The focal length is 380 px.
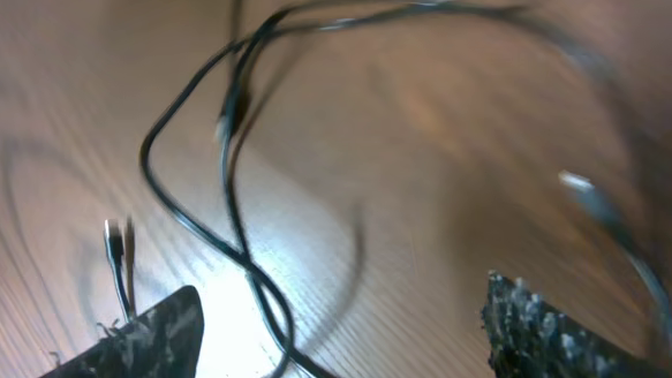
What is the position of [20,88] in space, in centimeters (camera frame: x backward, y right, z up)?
(-29.6, -25.5, 8.1)

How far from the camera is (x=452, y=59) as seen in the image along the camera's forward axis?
0.23 metres

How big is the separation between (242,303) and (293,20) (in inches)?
7.60

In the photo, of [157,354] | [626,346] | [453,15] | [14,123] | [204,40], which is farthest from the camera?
[14,123]

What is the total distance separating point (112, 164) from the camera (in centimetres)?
27.0

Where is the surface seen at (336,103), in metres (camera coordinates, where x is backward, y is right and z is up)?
(-0.243, 0.000, 0.056)

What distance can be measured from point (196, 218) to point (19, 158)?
0.16 m

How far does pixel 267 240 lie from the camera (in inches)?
9.46

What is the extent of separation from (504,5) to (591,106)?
8.1cm

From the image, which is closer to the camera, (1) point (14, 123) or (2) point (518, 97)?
(2) point (518, 97)

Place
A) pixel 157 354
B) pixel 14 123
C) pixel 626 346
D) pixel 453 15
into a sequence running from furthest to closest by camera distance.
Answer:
pixel 14 123 > pixel 453 15 > pixel 626 346 > pixel 157 354

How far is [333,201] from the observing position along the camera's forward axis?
235mm

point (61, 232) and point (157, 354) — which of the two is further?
point (61, 232)

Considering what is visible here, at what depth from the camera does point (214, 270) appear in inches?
9.63

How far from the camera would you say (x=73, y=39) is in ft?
0.96

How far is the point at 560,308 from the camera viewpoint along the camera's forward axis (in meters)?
0.20

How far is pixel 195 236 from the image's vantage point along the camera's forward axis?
9.86 inches

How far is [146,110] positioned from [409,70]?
18.8cm

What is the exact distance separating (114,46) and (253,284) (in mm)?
211

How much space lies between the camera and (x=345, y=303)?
0.23 m

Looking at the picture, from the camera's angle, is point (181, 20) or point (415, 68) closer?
point (415, 68)

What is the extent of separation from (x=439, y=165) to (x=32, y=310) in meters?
0.30

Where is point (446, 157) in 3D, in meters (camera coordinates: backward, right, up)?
(-0.225, 0.066, 0.019)
